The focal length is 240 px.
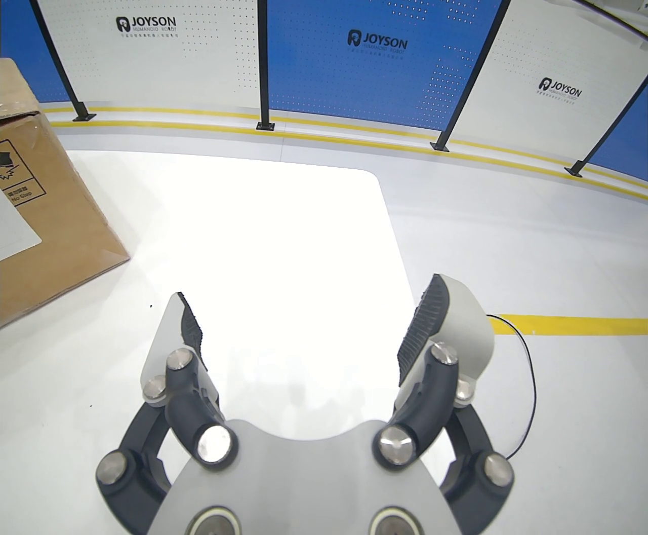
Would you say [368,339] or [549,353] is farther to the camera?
[549,353]

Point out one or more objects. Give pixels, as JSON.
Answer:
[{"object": "box", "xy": [45, 212]}]

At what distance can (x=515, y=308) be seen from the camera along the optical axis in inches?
43.37

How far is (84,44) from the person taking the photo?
57.20 inches

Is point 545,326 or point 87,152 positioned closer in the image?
point 87,152

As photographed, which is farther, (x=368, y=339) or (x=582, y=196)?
(x=582, y=196)

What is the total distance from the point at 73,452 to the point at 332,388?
211 mm

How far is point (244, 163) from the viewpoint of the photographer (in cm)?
43.2

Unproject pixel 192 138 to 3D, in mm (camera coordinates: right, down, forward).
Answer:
(-900, -915, 1673)

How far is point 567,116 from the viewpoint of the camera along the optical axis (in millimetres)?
1879

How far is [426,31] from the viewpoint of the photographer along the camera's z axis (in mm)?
1503

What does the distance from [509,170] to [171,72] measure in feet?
9.072

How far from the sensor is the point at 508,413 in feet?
2.633

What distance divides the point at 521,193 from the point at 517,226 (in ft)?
1.634

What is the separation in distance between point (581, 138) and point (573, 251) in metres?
1.486

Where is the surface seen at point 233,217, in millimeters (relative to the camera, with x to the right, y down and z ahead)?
(-124, -72, 348)

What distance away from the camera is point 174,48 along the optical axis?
154.9 cm

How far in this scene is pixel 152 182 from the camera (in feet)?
1.227
